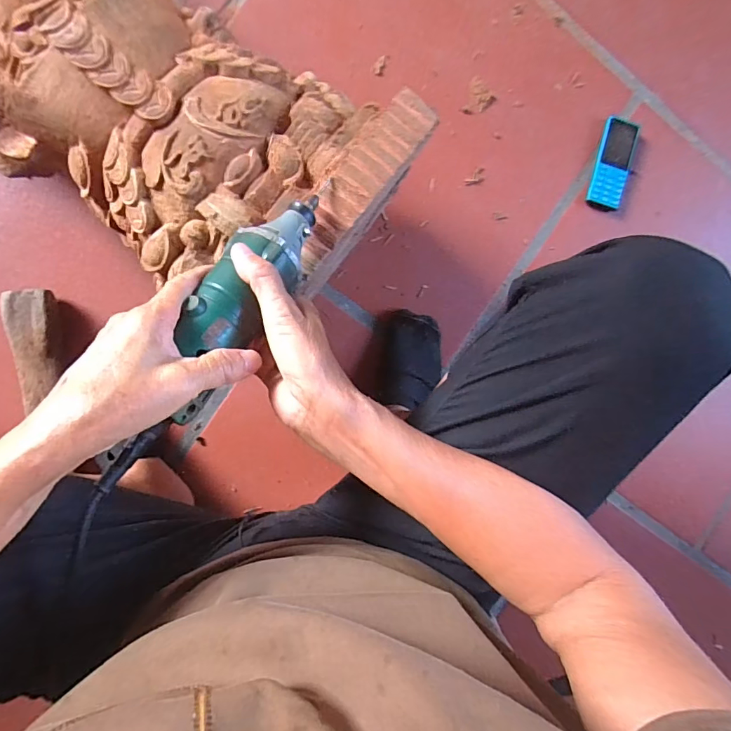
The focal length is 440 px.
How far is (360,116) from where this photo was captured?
404 mm

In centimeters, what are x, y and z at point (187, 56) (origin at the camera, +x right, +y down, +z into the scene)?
(-16.0, -27.7, 39.7)

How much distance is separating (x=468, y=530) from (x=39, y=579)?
0.29 m

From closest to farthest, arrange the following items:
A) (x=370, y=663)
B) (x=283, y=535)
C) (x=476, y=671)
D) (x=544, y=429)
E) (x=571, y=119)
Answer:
(x=370, y=663)
(x=476, y=671)
(x=544, y=429)
(x=283, y=535)
(x=571, y=119)

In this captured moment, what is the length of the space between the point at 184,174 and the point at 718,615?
99.7cm

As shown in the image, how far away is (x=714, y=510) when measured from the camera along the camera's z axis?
0.83m

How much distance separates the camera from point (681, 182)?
0.68 metres

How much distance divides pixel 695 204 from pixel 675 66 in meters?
0.23

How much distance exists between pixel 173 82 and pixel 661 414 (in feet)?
1.54

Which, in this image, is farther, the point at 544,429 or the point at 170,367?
the point at 544,429

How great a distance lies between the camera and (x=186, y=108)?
382mm

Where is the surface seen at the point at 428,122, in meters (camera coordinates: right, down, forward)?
(0.056, -0.216, 0.393)

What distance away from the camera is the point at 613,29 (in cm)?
70.0

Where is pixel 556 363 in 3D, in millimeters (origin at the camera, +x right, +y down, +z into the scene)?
(118, -2, 273)

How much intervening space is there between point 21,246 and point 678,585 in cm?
110.3

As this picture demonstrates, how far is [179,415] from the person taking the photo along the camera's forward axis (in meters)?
0.29

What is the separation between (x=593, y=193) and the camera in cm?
66.1

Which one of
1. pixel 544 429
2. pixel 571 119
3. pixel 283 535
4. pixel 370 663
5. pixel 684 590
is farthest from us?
pixel 684 590

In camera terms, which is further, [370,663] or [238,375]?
[238,375]

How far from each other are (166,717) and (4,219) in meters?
0.61

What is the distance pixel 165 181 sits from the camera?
0.38 m

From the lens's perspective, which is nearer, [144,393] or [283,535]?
[144,393]

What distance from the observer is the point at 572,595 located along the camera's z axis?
0.920 ft
